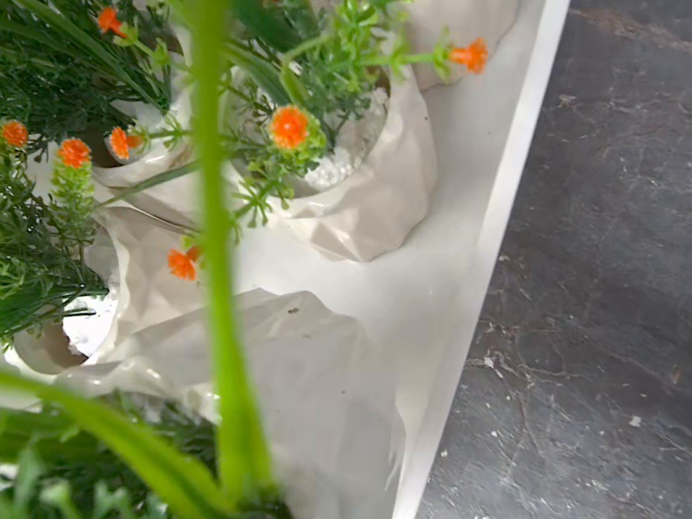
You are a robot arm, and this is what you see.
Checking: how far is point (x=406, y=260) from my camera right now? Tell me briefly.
Point (x=406, y=260) lies at roughly 24.6 centimeters from the camera.
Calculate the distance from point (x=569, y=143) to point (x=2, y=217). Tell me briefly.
The real-world distance between point (x=569, y=143) and point (x=2, y=217) is approximately 25.3 centimeters.
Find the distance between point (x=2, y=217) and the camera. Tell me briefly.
The camera sees point (x=2, y=217) at a depth of 18.0 centimeters.
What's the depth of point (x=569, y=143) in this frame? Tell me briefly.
Seen from the camera, point (x=569, y=143) lies at a depth of 23.6 centimeters.
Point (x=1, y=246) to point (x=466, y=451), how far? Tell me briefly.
The distance of point (x=1, y=246) from point (x=466, y=451) is about 22.1 centimeters.
